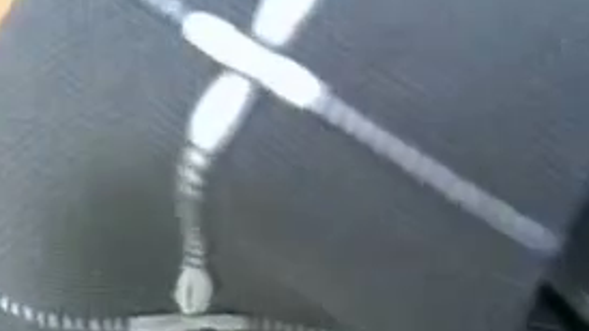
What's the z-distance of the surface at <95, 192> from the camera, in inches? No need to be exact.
Approximately 3 in.
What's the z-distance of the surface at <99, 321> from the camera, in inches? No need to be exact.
Approximately 3 in.
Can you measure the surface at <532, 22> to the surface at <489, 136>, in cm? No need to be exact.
My estimate is 1 cm.
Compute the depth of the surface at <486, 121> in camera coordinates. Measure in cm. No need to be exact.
Somewhere near 6 cm.
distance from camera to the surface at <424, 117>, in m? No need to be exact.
0.07 m, roughly.
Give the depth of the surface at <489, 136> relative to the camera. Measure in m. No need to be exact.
That's 0.06 m.
